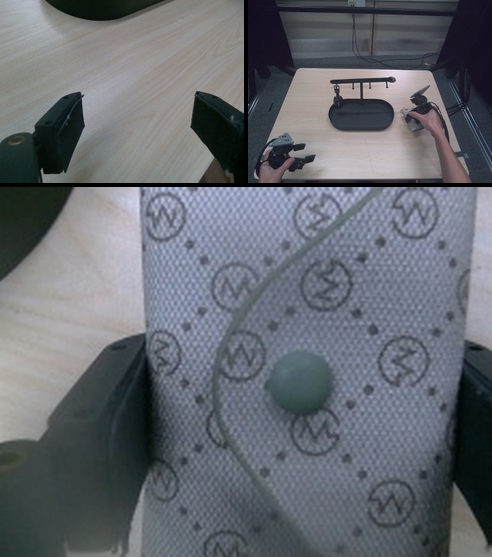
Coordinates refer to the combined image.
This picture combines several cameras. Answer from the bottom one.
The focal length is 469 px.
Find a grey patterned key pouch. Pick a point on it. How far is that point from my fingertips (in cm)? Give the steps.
Where the fingertips would meet: pixel (285, 364), depth ≈ 11.2 cm
Grey patterned key pouch: pixel (310, 360), depth ≈ 7.7 cm
Forward = object depth − fingertip depth = 7.7 − 11.2 = -3.5 cm
Right of the fingertips ≈ 0.1 cm
Down from the fingertips ≈ -0.3 cm
Distance = √(forward² + right² + down²) = √((-3.5)² + 0.1² + (-0.3)²) = 3.5 cm
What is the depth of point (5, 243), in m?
0.12
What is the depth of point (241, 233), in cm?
7.7
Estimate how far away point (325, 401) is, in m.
0.08
